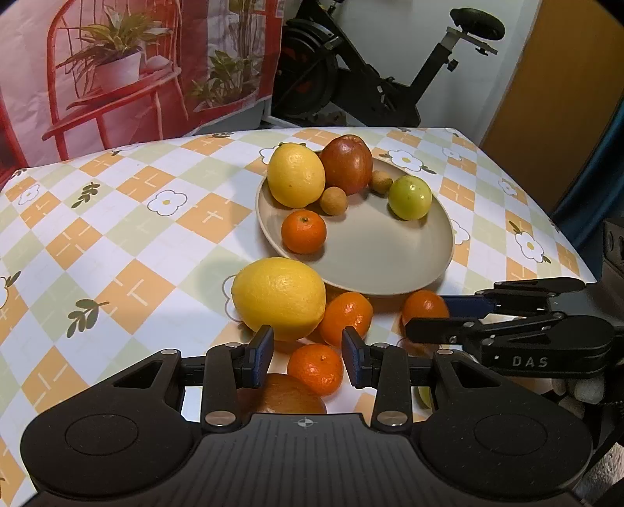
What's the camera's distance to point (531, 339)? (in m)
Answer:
I'd estimate 0.122 m.
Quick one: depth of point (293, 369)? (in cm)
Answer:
Looks like 17.5 cm.
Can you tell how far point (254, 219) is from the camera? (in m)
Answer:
Roughly 0.279 m from the viewpoint.
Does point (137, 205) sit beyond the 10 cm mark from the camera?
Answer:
yes
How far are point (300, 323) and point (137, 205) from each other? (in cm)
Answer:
22.3 cm
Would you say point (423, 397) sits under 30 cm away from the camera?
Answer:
yes
